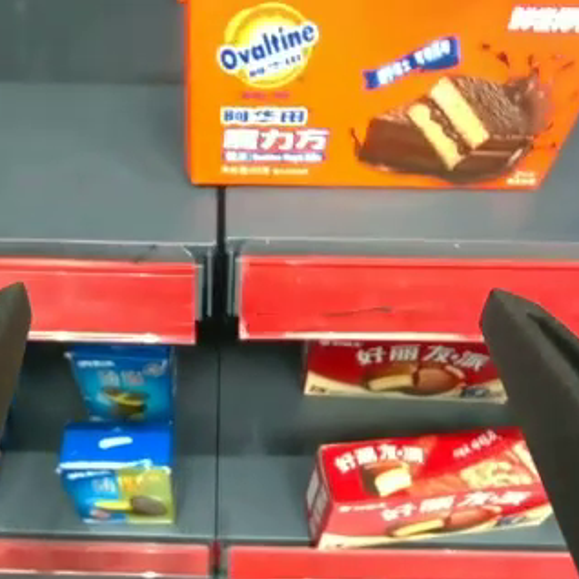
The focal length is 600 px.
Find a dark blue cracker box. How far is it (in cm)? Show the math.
Position in the image: (117, 454)
Endpoints: (60, 473), (170, 473)
Size in the image = 170 − 60 = 110 px
Physical size ≈ 9.3 cm
Depth = focal length × physical size / size in the image = 600 × 9.3 / 110 = 50.7 cm
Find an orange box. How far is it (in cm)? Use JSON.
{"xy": [372, 90], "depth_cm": 24.8}
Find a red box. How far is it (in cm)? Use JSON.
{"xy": [399, 488], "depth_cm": 49.9}
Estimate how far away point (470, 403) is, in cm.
67.4
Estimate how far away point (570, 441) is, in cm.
9.3
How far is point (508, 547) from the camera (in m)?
0.570
